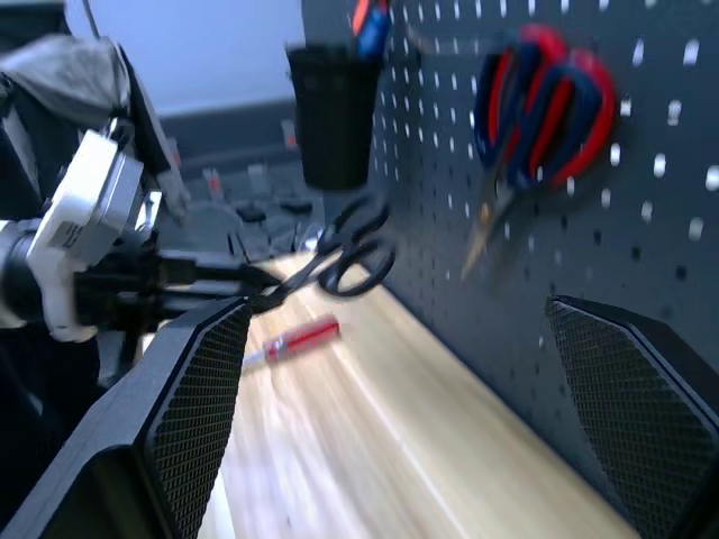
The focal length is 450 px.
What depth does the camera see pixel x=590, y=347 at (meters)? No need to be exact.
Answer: 0.09 meters
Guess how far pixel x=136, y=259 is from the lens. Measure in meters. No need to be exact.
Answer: 0.23 meters
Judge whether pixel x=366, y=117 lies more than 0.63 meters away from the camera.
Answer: no
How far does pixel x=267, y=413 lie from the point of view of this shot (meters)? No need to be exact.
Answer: 0.39 meters
